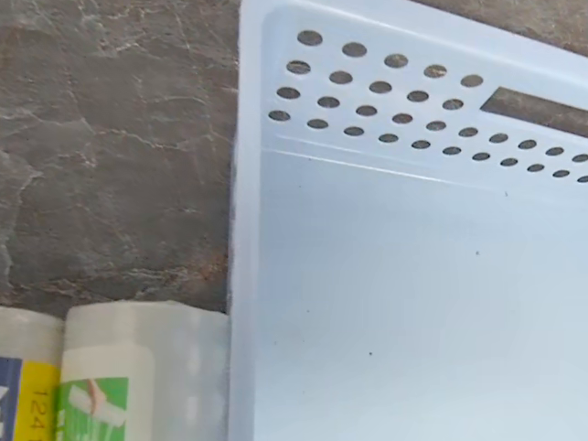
| depth at the surface at column 292, row 5 | 20 cm |
| the surface at column 18, row 185 distance to camera | 25 cm |
| distant one of the surface at column 126, row 439, the surface at column 129, row 110 | the surface at column 129, row 110 |
| estimated depth of the surface at column 491, row 102 | 30 cm |
| the surface at column 112, row 395 depth from viewpoint | 19 cm |
| spatial distance the surface at column 491, row 102 to the surface at column 126, row 439 | 21 cm |
| the surface at column 447, row 263 depth (from camera) | 27 cm |
